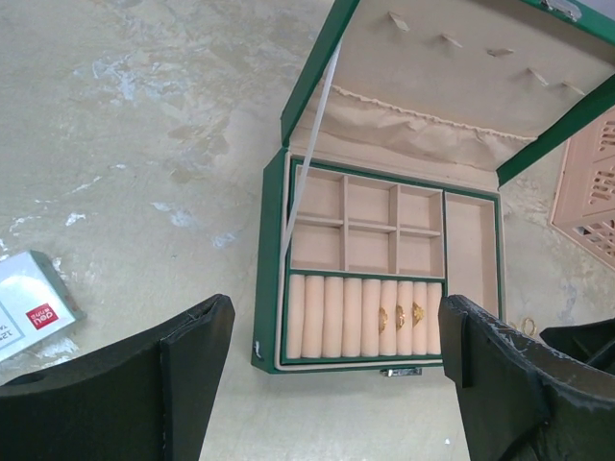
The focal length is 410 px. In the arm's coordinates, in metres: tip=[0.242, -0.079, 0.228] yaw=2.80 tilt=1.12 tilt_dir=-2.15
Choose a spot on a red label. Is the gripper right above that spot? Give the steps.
Red label: pixel (40, 314)
Going straight down, the gripper lands at: (234, 319)
Error right in the image ≈ -0.123 m
Error up in the image ≈ 0.000 m
Image right, in the arm's axes = (cos(yaw), sin(yaw)) = (cos(2.80), sin(2.80)) = (-0.942, 0.335)
Image up, in the arm's axes = (-sin(yaw), cos(yaw)) = (-0.335, -0.942)
Move = error right × image right + error up × image up = -0.123 × (-0.942, 0.335) + 0.000 × (-0.335, -0.942) = (0.116, -0.041) m
New position = tip + move = (0.242, -0.079) + (0.116, -0.041) = (0.358, -0.120) m
Distance to move = √(0.116² + (-0.041)²) = 0.123 m
Lined up (within 0.02 m)? 0.123 ≥ 0.02, so no
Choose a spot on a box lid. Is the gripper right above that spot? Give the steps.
Box lid: pixel (507, 67)
Going straight down, the gripper lands at: (234, 319)
Error right in the image ≈ 0.149 m
Error up in the image ≈ 0.174 m
Image right, in the arm's axes = (cos(yaw), sin(yaw)) = (cos(2.80), sin(2.80)) = (-0.942, 0.335)
Image up, in the arm's axes = (-sin(yaw), cos(yaw)) = (-0.335, -0.942)
Move = error right × image right + error up × image up = 0.149 × (-0.942, 0.335) + 0.174 × (-0.335, -0.942) = (-0.199, -0.114) m
New position = tip + move = (0.242, -0.079) + (-0.199, -0.114) = (0.043, -0.193) m
Distance to move = √((-0.199)² + (-0.114)²) = 0.229 m
Lined up (within 0.02 m)? 0.229 ≥ 0.02, so no
